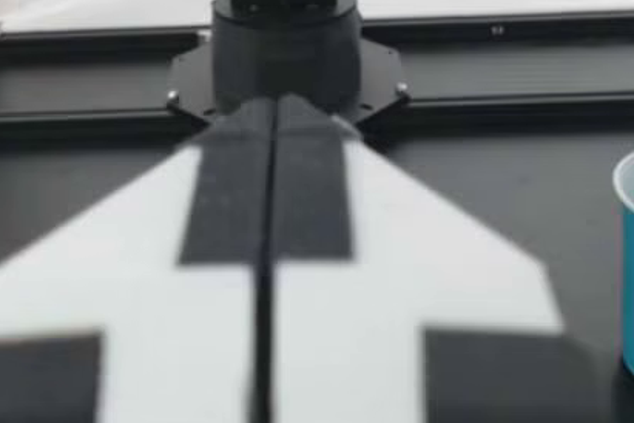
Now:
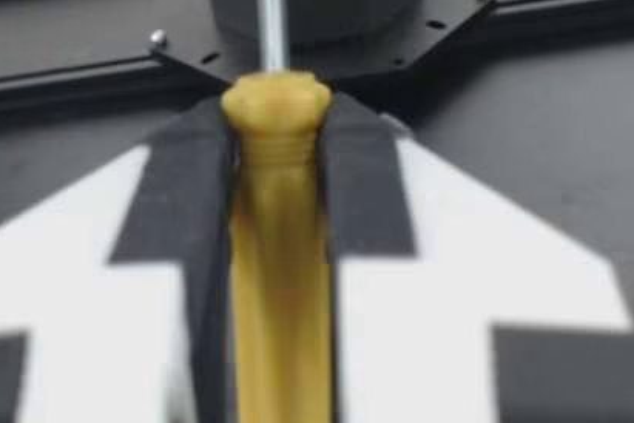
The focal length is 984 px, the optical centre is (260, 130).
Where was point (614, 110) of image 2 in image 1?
[479, 173]
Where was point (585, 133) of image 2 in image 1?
[458, 185]
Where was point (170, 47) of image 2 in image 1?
[181, 102]
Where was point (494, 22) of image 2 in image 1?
[407, 111]
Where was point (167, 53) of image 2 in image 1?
[179, 106]
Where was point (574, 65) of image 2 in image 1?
[458, 145]
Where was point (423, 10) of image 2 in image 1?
[359, 98]
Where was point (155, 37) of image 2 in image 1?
[171, 95]
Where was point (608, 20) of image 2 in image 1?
[485, 120]
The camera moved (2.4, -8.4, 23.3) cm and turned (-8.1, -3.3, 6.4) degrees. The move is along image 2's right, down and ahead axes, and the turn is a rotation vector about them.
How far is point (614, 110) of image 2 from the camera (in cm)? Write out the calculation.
Match in image 1: (479, 173)
Lens distortion: small
Without the rotation = (479, 173) rotated by (8.1, 3.3, -6.4) degrees = (536, 5)
Disparity in y = 5 - 110 = -105 px
Pixels from centre = 5 - 130 = -125 px
Depth = (focal length · move down - pixels from centre · move ahead) / disparity = (984 · (-8.4) - (-125) · 23.3) / (-105) = (-8265.6 - (-2912.5)) / (-105) = -5353.1 / (-105) = 51.0 cm
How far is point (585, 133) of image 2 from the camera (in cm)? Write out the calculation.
Match in image 1: (458, 185)
Lens distortion: small
Without the rotation = (458, 185) rotated by (8.1, 3.3, -6.4) degrees = (516, 20)
Disparity in y = 20 - 133 = -113 px
Pixels from centre = 20 - 130 = -110 px
Depth = (focal length · move down - pixels from centre · move ahead) / disparity = (984 · (-8.4) - (-110) · 23.3) / (-113) = (-8265.6 - (-2563)) / (-113) = -5702.6 / (-113) = 50.5 cm
